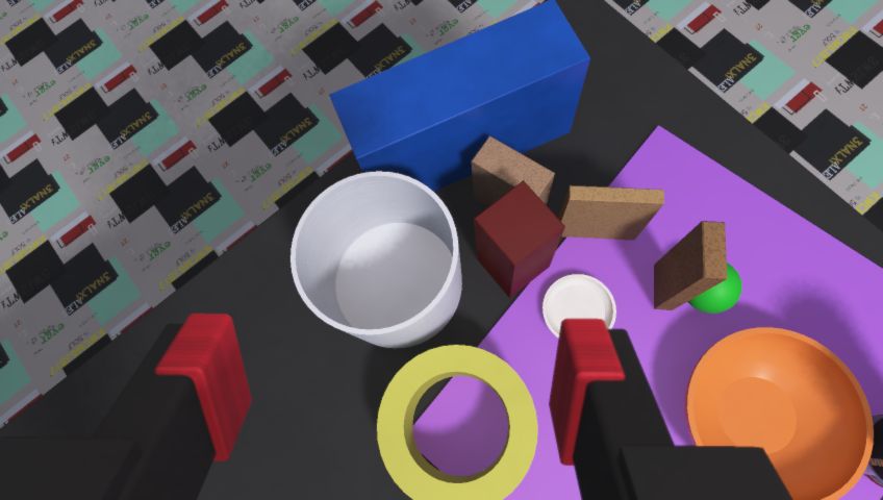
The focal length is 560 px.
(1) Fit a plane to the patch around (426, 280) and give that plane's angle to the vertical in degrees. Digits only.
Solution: 90
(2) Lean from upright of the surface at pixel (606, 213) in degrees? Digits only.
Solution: 0
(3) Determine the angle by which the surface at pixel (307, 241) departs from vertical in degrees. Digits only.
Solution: 1
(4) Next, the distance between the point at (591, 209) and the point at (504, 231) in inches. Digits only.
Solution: 3.2
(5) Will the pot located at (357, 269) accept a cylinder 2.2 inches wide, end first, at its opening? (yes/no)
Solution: Yes
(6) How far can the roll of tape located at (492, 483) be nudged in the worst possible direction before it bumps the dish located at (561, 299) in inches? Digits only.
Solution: 1.8
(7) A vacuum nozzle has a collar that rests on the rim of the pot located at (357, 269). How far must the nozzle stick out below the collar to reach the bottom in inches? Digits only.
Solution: 3.7
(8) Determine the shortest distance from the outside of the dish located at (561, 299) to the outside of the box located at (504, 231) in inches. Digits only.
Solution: 0.5
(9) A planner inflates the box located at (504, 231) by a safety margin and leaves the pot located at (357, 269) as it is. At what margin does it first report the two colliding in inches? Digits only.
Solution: 0.5
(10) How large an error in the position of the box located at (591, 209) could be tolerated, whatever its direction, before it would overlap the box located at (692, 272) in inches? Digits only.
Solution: 1.0
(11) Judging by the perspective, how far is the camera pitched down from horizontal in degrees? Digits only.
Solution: 73
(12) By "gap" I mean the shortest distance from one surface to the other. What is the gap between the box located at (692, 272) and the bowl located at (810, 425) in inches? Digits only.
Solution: 1.4
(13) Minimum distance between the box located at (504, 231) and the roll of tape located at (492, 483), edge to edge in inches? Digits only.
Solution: 2.1
